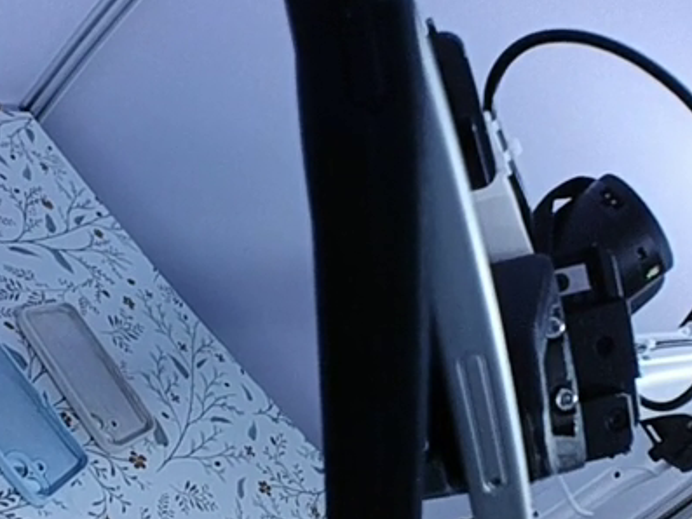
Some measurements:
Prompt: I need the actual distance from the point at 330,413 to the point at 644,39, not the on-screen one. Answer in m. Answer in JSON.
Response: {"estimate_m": 0.730}

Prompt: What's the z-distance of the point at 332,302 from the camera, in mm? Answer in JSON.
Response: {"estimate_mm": 61}

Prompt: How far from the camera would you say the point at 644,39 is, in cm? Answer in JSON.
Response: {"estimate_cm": 62.9}

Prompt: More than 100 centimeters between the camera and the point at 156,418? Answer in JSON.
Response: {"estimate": false}

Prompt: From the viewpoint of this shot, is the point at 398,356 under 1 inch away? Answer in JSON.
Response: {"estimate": false}

